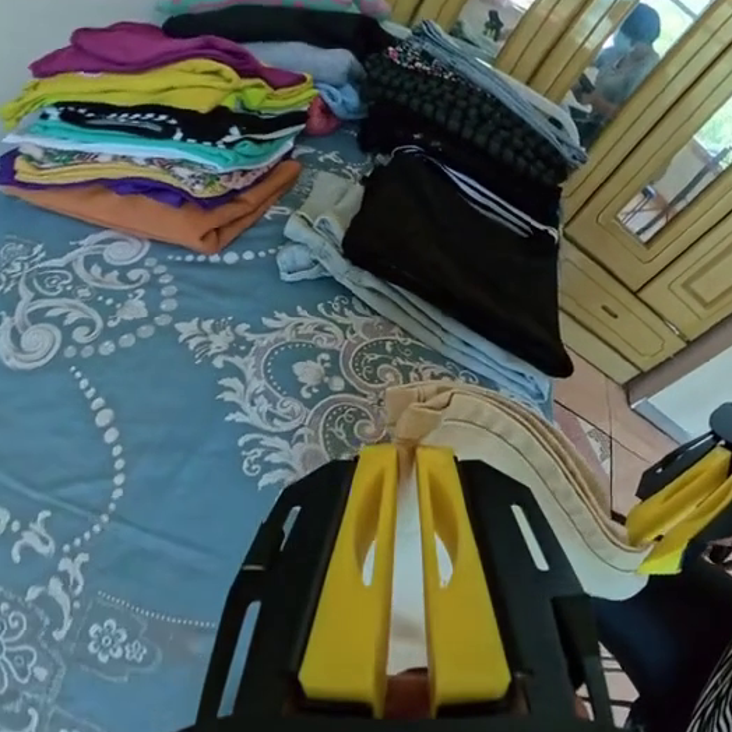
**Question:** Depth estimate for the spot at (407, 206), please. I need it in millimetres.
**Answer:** Roughly 689 millimetres

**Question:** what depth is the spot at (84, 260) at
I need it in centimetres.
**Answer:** Roughly 60.7 centimetres

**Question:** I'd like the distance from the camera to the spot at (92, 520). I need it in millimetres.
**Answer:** Roughly 391 millimetres

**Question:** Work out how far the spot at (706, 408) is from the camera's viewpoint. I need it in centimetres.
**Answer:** Roughly 193.0 centimetres

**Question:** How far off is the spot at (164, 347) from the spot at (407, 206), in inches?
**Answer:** Roughly 18.2 inches

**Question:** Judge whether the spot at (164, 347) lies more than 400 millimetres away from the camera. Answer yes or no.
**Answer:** Yes

